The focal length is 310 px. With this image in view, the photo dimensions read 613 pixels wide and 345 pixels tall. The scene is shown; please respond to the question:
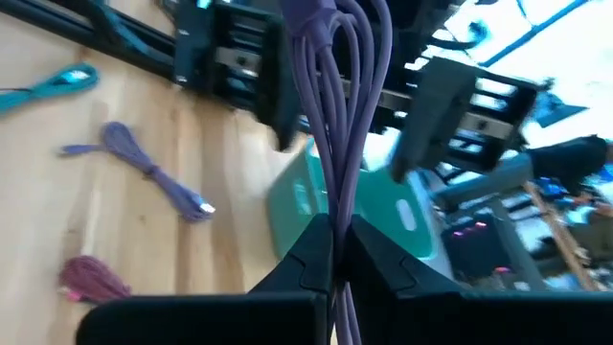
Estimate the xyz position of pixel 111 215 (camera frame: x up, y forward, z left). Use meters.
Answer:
(-0.045, 0.322, 0.212)

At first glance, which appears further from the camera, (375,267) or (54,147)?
(54,147)

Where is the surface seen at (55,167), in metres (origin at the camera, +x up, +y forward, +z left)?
(0.005, 0.307, 0.259)

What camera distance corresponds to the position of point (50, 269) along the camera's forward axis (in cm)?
26.8

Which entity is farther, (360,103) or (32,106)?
(32,106)

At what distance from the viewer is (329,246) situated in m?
0.079

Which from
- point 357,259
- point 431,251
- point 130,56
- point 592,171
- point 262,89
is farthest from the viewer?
point 592,171

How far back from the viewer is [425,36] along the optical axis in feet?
0.597

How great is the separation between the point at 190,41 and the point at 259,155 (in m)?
0.211

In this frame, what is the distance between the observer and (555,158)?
2.419m

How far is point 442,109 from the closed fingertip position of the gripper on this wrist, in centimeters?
9.5

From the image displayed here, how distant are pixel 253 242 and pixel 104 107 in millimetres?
251

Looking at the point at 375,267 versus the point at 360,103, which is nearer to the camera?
the point at 375,267

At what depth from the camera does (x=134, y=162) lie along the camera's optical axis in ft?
1.186

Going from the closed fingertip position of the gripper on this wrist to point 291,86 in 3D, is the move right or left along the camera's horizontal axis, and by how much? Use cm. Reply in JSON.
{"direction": "left", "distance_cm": 2.2}

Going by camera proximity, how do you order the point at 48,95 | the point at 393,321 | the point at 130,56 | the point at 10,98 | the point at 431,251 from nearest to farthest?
the point at 393,321 → the point at 10,98 → the point at 48,95 → the point at 130,56 → the point at 431,251

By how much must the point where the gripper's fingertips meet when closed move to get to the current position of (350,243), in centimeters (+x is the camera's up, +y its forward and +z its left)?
(-0.2, -2.2, 0.0)

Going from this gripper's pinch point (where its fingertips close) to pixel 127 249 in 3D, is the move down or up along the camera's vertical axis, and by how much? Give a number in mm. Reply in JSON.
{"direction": "down", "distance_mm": 62}

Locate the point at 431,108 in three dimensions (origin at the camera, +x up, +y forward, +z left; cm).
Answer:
(3.4, 16.4, -6.3)

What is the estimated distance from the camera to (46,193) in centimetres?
29.2

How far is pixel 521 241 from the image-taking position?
250.9 cm

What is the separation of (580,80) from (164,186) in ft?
13.517

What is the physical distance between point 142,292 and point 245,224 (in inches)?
6.12

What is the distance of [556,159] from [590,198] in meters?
0.453

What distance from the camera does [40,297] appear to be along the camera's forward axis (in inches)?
10.06

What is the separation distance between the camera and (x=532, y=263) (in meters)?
2.458

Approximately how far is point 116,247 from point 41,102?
0.177 metres
